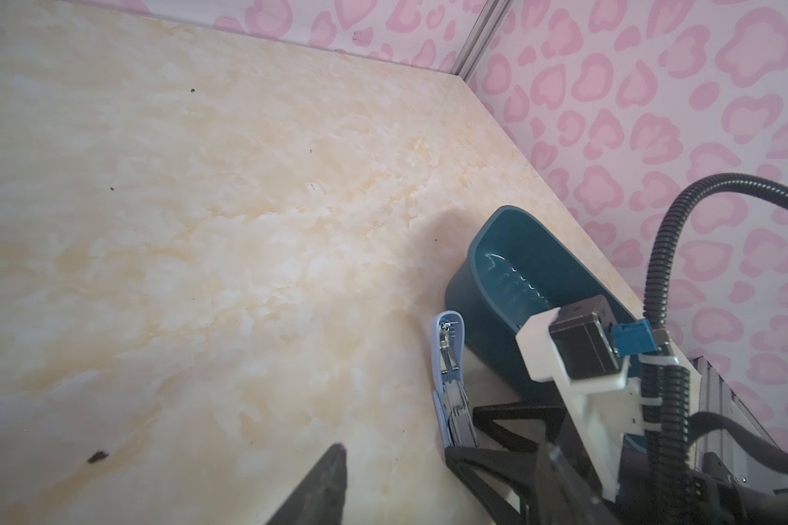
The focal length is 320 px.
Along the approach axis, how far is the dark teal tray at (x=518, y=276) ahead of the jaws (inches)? About 11.5 in
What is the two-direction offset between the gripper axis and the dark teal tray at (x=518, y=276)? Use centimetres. 10.3 cm right; 8.4 cm down
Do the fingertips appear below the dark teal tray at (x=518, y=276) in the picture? Yes
